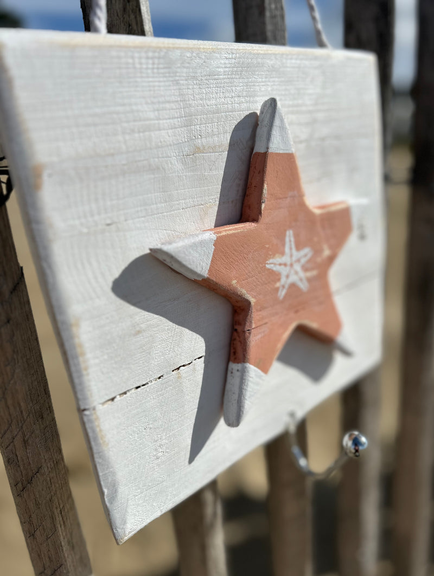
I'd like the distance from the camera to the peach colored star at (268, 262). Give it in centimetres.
26.8
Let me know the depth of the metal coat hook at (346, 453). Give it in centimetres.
29.3
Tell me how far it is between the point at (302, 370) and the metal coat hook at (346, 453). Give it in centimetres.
4.5
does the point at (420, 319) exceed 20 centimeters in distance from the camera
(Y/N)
Y
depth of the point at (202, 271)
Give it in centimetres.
24.4
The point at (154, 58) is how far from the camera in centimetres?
23.2
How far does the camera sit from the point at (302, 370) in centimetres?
31.8
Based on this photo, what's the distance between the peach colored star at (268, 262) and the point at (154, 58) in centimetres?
8.9
